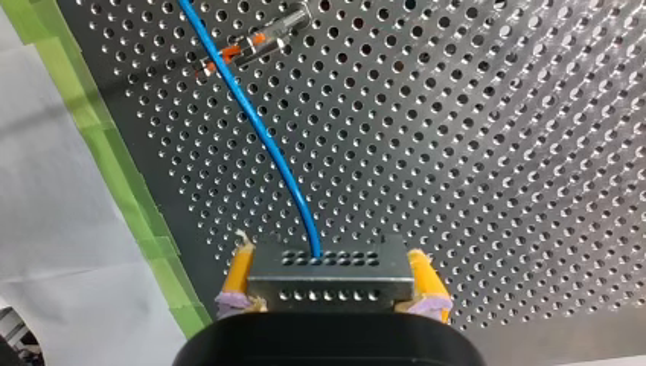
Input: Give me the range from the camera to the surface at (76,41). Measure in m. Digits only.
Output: 0.394
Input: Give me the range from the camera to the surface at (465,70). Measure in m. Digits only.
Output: 0.352
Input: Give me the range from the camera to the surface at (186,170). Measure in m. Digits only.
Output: 0.435
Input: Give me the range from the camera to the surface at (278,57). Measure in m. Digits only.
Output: 0.371
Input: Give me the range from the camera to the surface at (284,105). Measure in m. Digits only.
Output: 0.394
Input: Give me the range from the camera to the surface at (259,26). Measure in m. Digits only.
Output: 0.362
